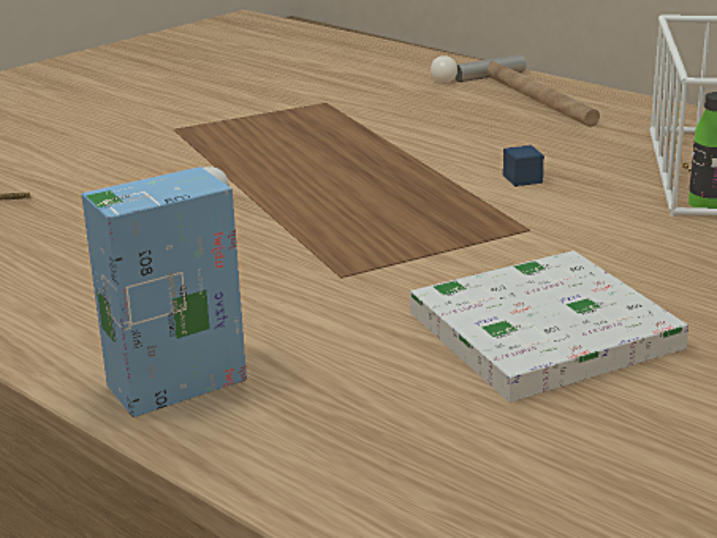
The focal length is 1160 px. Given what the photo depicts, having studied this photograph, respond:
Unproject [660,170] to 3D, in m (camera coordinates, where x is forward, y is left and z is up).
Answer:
(1.337, -0.354, 0.116)

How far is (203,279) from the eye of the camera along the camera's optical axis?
2.959ft

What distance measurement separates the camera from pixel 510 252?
45.91 inches

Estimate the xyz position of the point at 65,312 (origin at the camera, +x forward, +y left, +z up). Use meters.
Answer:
(1.077, 0.268, -0.040)

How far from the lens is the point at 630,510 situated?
792mm

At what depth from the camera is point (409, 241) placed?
1193 mm

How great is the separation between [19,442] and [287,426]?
4.331 feet

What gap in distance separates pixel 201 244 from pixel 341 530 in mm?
246

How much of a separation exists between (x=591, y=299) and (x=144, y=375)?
391mm

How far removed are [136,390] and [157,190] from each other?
0.511 feet

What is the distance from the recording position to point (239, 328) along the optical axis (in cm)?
93.7

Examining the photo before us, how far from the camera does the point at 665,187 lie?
1.29 metres

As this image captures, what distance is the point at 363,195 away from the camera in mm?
1306

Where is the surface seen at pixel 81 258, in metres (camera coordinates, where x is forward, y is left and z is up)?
(1.180, 0.278, 0.011)

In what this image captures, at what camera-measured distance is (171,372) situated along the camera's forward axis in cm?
91.9

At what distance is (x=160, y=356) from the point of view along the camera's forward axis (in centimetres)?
90.8
